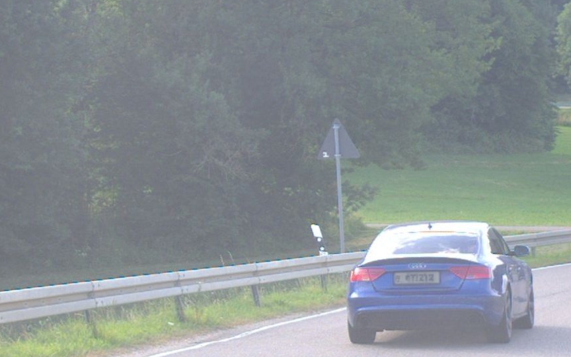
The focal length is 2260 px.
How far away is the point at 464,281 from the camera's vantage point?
78.7 feet

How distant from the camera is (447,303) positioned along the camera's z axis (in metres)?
23.8

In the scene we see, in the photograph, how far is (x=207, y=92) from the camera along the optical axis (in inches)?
3096

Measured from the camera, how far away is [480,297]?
24054 mm

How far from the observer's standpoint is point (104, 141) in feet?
243

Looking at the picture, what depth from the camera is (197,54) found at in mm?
79202

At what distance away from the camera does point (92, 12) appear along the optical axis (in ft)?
246
